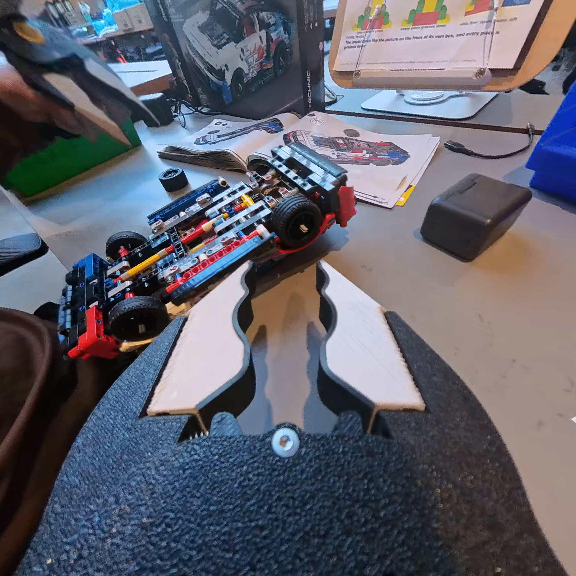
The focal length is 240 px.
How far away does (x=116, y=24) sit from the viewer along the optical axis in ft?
8.253

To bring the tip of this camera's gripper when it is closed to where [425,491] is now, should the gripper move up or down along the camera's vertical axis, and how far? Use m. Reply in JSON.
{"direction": "down", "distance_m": 0.052}

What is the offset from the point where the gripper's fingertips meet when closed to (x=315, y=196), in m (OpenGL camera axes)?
(0.026, 0.071, -0.071)

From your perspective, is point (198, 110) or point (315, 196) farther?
point (198, 110)

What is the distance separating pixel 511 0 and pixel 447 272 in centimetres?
40.8

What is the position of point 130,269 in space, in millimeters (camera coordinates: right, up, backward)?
(-149, 17, -229)

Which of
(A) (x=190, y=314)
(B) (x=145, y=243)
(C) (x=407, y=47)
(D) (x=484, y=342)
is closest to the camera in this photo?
(A) (x=190, y=314)

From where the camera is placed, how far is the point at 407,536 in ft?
0.131

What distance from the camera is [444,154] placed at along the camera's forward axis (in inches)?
14.64

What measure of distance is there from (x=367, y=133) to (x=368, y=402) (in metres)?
0.503

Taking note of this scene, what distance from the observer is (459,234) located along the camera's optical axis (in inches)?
9.04

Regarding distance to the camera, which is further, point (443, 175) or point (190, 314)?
point (443, 175)

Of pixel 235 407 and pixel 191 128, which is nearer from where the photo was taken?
pixel 235 407

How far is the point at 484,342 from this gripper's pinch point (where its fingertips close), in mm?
171

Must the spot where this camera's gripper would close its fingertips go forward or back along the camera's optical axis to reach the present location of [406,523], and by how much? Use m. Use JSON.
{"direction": "back", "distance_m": 0.112}

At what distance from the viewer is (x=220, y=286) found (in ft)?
0.365

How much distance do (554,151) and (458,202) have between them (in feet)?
0.440

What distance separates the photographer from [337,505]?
0.043m

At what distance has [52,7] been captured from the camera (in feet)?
11.431

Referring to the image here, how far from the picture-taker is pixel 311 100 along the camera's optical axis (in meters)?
0.480

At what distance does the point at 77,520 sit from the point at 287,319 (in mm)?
191

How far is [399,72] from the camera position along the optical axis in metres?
0.400

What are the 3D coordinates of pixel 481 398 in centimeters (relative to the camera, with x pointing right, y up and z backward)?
(13.5, -7.7, -16.9)

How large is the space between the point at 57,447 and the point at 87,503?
9.36 inches

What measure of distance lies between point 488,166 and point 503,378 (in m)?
0.308

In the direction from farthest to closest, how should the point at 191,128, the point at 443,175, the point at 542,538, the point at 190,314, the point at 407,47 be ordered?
the point at 191,128 → the point at 407,47 → the point at 443,175 → the point at 190,314 → the point at 542,538

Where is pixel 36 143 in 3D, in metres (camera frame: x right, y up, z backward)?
(-0.381, 0.218, -0.366)
